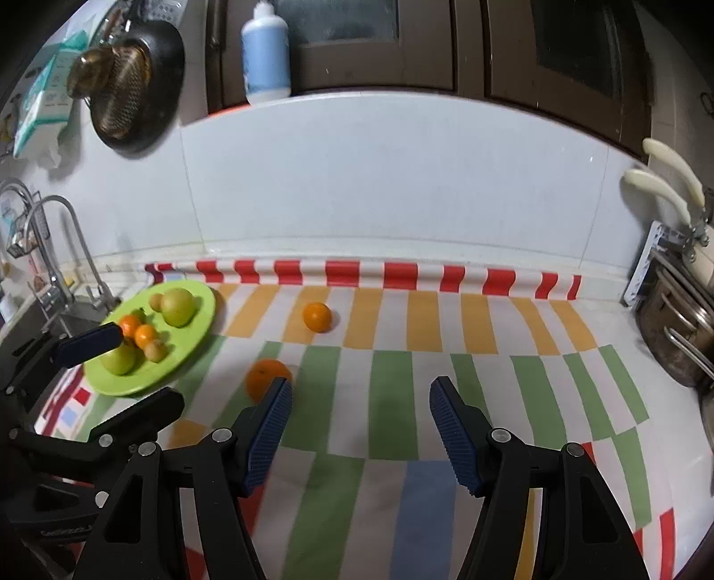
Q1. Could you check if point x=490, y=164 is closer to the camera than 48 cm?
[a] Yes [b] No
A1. [a]

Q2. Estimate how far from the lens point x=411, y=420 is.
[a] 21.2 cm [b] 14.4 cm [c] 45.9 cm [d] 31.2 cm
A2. [a]

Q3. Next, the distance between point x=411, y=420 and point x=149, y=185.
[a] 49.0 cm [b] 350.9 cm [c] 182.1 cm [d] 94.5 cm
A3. [a]

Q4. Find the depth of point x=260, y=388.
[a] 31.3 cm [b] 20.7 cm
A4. [b]

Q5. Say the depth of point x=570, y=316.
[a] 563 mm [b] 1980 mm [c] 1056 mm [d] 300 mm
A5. [d]

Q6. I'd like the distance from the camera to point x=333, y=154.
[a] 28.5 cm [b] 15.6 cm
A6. [a]

